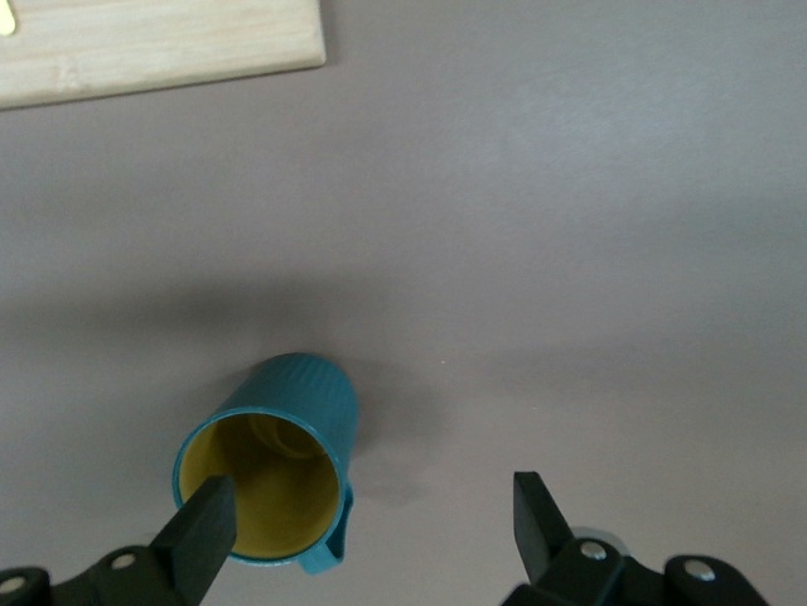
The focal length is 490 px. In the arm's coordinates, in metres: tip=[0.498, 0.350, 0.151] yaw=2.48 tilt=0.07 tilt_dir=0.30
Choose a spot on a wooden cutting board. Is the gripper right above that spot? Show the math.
Wooden cutting board: pixel (71, 49)
Where the gripper would land: (396, 358)
Offset right in the picture ≈ -0.173 m
Offset up in the picture ≈ 0.181 m
Picture right, in the arm's axes = (cos(yaw), sin(yaw)) = (cos(2.48), sin(2.48)) = (-0.789, 0.614)
Picture up, in the arm's axes = (-sin(yaw), cos(yaw)) = (-0.614, -0.789)
Move = offset right · picture right + offset up · picture up = -0.173 · (-0.789, 0.614) + 0.181 · (-0.614, -0.789) = (0.025, -0.249) m
New position = tip + move = (0.498, 0.350) + (0.025, -0.249) = (0.523, 0.101) m
Length of the move = √(0.025² + (-0.249)²) = 0.250 m
Lined up (within 0.02 m)? 0.250 ≥ 0.02, so no
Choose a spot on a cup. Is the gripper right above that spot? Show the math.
Cup: pixel (281, 434)
Where the gripper would land: (396, 358)
Offset right in the picture ≈ -0.074 m
Offset up in the picture ≈ -0.049 m
Picture right, in the arm's axes = (cos(yaw), sin(yaw)) = (cos(2.48), sin(2.48)) = (-0.789, 0.614)
Picture up, in the arm's axes = (-sin(yaw), cos(yaw)) = (-0.614, -0.789)
Move = offset right · picture right + offset up · picture up = -0.074 · (-0.789, 0.614) + (-0.049) · (-0.614, -0.789) = (0.088, -0.007) m
New position = tip + move = (0.498, 0.350) + (0.088, -0.007) = (0.586, 0.343) m
Length of the move = √(0.088² + (-0.007)²) = 0.088 m
Lined up (within 0.02 m)? 0.088 ≥ 0.02, so no
